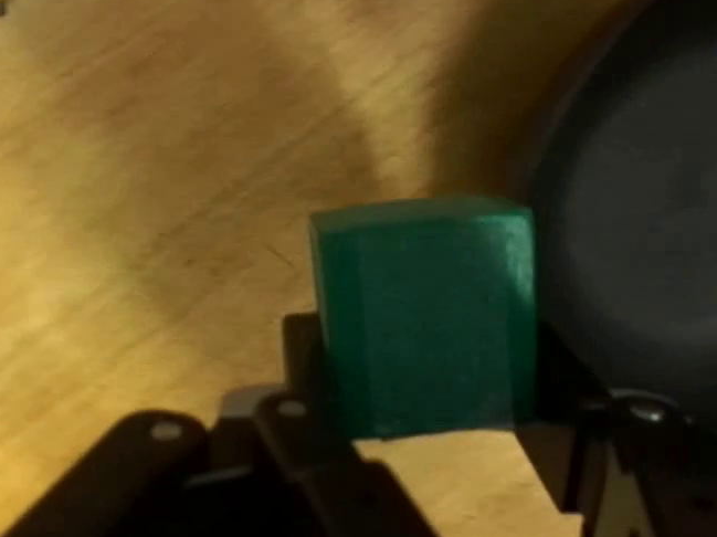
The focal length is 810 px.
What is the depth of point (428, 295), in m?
0.143
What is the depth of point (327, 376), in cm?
14.3
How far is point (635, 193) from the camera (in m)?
0.234
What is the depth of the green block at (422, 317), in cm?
14.4
